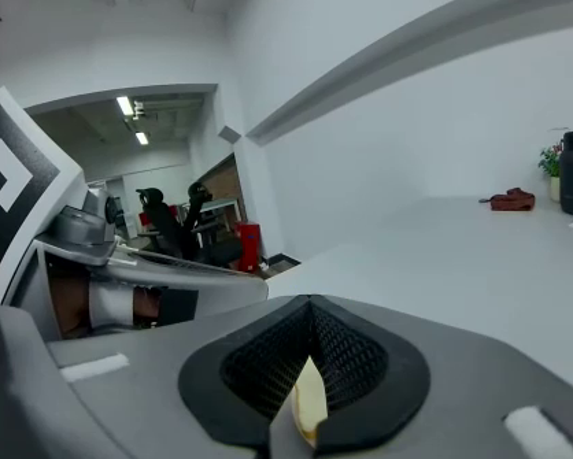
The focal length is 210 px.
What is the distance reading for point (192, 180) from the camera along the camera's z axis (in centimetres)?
548.8

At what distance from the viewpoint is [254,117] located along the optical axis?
1.597m

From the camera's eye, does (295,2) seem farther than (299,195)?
No

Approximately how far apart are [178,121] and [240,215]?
3143mm

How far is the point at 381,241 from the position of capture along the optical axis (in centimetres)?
51.3

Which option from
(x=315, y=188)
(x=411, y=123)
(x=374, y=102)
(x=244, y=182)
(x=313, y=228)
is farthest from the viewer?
(x=244, y=182)

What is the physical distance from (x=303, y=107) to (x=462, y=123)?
100.9cm

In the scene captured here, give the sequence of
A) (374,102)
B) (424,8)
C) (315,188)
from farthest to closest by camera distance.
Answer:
(315,188)
(374,102)
(424,8)

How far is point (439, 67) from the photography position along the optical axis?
0.506m

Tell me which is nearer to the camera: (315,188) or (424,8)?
(424,8)

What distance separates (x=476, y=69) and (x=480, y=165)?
358mm

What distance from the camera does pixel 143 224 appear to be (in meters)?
5.048

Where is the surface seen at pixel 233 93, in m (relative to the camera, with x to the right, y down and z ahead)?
(-0.563, -1.317, 1.765)

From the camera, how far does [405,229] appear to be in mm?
539

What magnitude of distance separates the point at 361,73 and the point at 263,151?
129.0 cm

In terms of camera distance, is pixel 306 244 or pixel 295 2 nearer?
pixel 295 2

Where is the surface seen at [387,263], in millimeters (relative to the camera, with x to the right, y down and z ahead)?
(208, 78, 408)

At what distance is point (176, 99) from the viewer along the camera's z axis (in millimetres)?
2833

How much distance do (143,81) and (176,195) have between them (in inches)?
171.20

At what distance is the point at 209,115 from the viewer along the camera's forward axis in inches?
118.00

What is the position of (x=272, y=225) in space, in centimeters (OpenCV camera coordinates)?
(-14.7, -4.0, 213.2)

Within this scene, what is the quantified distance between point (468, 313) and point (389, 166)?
826 mm

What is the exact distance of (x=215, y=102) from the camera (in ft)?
6.148
